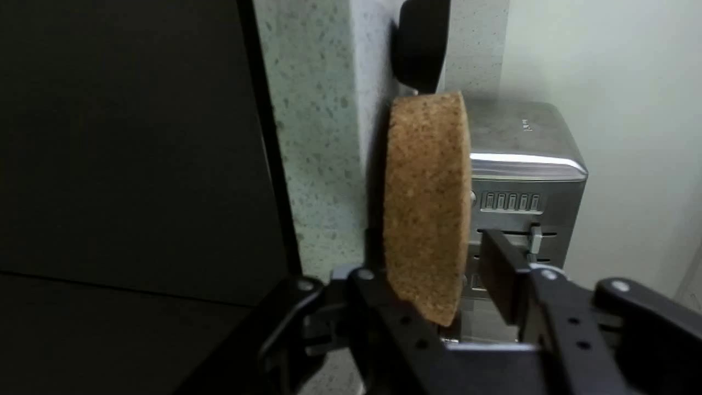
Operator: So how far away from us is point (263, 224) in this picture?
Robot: The distance between the lens and point (263, 224) is 195 millimetres.
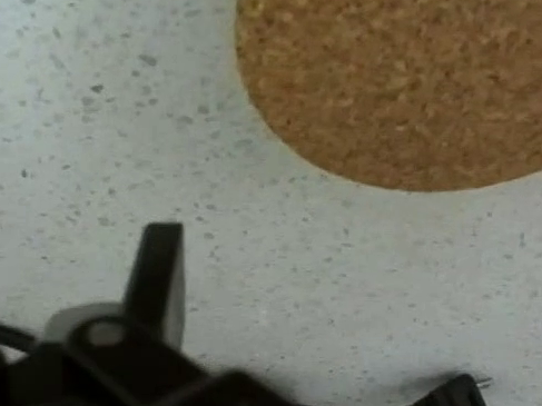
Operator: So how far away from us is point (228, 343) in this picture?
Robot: The distance between the lens and point (228, 343) is 339 millimetres.
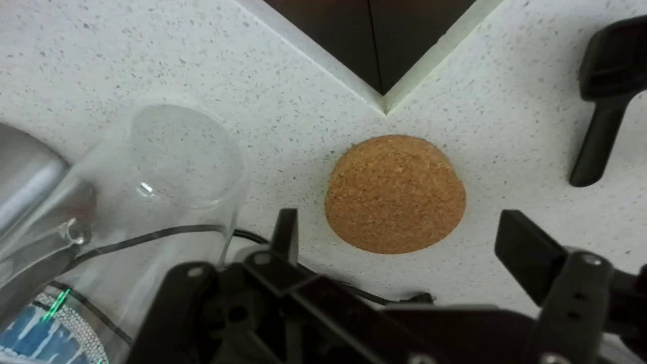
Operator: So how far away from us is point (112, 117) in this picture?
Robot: The distance between the lens and point (112, 117) is 296 millimetres.
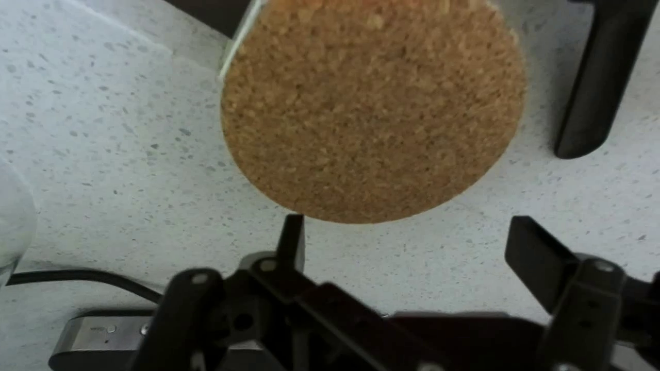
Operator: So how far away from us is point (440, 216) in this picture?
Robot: The distance between the lens and point (440, 216) is 230 millimetres.
